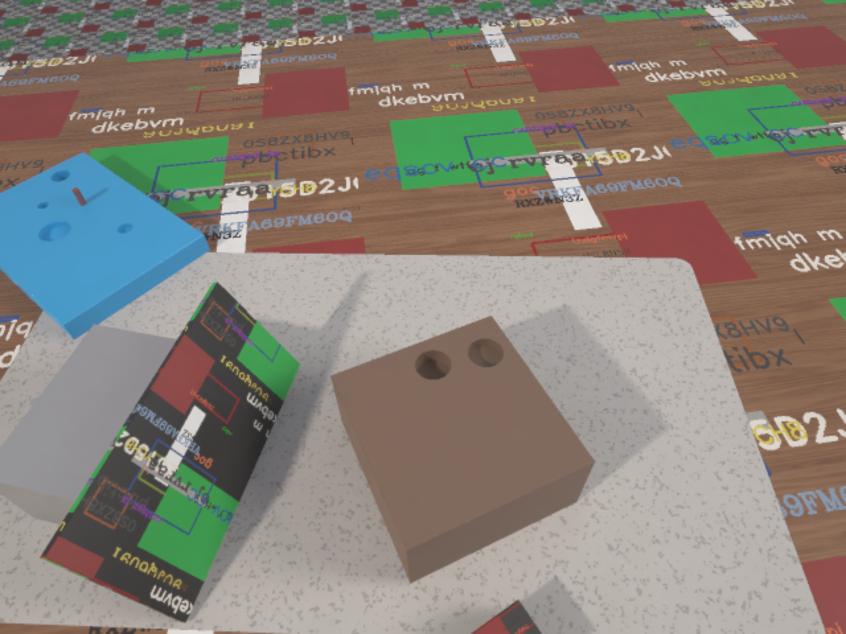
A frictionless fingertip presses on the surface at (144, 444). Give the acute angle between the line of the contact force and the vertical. 62°.
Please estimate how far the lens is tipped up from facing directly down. 40°.
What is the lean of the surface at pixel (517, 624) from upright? 90°.
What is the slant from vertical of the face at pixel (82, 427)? 90°.
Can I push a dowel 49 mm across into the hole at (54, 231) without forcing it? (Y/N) N.
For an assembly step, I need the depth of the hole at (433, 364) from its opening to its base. 10 mm.
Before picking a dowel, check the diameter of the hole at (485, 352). 21 mm.
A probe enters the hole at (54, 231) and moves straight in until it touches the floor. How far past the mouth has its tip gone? 5 mm.
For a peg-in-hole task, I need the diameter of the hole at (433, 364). 21 mm.
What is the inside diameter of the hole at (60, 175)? 16 mm.
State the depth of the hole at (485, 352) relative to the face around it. 7 mm.
